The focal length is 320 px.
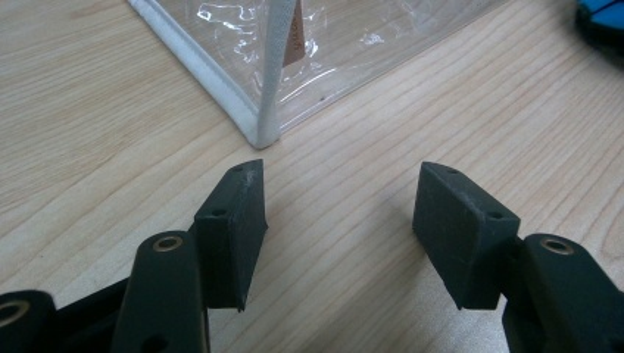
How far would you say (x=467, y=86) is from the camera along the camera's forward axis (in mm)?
139

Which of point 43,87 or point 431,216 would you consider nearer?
point 431,216

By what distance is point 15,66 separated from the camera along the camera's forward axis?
0.470 ft

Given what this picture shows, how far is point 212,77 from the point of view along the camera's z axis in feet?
0.452

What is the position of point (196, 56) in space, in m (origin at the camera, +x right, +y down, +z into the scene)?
(-0.052, -0.054, 0.144)

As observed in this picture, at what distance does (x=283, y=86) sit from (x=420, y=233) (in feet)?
0.275

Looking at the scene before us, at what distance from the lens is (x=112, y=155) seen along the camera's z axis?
0.122 m

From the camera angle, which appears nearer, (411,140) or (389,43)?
(411,140)

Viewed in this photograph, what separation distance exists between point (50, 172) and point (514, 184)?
172mm

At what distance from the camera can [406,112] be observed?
0.433 ft

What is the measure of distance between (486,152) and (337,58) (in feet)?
0.247

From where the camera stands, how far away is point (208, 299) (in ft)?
0.230

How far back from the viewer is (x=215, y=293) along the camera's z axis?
0.070 meters

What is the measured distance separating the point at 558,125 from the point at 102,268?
0.582 feet

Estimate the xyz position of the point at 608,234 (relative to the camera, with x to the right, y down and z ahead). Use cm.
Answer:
(10.0, 2.0, 10.8)

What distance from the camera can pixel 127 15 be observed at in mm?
161

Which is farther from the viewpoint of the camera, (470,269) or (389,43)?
(389,43)
